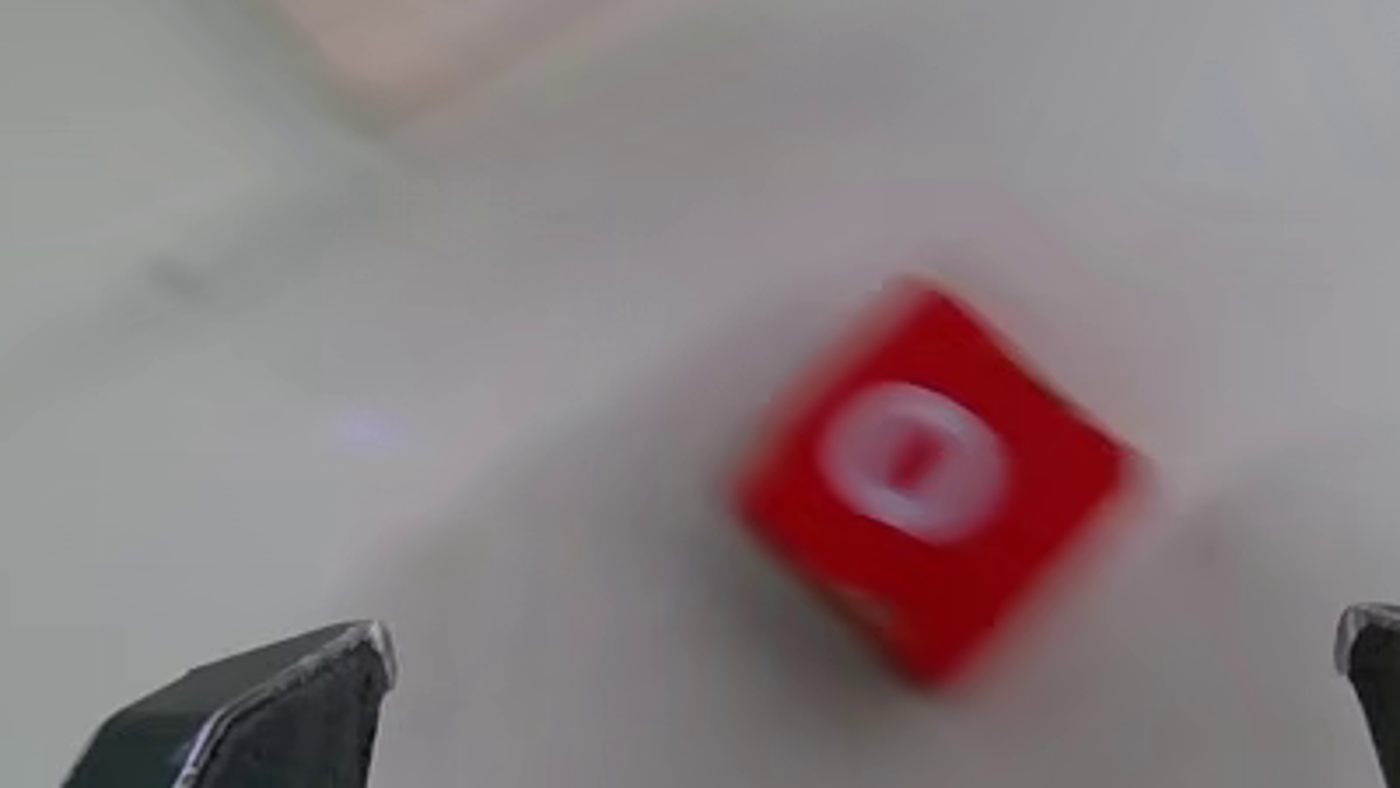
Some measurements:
Measure the width of the red block from the image.
A: 95 mm
B: 51 mm
C: 14 mm
D: 27 mm

D

If I'm looking through this camera, how far away is the red block?
A: 236 mm
B: 122 mm
C: 63 mm
D: 33 mm

B

